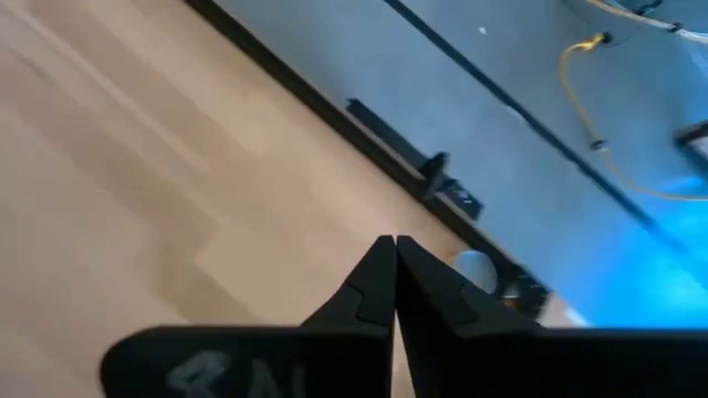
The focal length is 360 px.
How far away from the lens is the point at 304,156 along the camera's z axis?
0.471 m

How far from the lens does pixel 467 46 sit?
1.855 metres

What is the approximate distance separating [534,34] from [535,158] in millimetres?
814

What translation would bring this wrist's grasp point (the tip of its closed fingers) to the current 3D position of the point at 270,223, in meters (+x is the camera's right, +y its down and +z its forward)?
(-0.112, 0.012, 0.323)

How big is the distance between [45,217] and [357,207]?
33.9 centimetres

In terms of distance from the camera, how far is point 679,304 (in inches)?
71.97

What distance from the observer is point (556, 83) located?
199.7cm

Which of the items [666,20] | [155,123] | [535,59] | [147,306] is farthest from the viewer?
[666,20]

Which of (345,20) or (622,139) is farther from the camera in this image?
(622,139)

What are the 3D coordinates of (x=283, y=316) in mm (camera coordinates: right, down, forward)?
(-80, 134, 407)

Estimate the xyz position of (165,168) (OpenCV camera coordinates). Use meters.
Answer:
(-0.219, -0.035, 0.413)

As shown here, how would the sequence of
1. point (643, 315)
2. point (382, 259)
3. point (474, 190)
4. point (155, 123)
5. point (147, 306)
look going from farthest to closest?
point (643, 315) → point (474, 190) → point (155, 123) → point (147, 306) → point (382, 259)

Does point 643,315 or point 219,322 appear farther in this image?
point 643,315

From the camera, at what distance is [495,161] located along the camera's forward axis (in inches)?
66.43

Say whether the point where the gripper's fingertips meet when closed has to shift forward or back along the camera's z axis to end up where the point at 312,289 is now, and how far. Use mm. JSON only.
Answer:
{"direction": "forward", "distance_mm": 317}

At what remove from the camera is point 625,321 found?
5.547 ft

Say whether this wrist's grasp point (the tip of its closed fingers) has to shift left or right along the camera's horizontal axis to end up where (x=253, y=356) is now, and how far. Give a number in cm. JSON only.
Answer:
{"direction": "left", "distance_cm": 2.0}

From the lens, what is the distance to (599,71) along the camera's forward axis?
7.056 feet

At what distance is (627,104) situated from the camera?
2143 millimetres

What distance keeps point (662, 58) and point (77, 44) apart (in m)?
3.194

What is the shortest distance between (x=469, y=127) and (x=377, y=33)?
621 millimetres

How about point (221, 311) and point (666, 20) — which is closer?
point (221, 311)

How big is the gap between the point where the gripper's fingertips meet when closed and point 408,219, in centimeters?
38.7

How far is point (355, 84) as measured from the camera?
1563 mm

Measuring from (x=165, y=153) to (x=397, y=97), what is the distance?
4.357 ft

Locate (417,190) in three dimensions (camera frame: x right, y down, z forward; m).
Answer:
(0.086, -0.011, 0.492)

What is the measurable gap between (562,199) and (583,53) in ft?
3.376
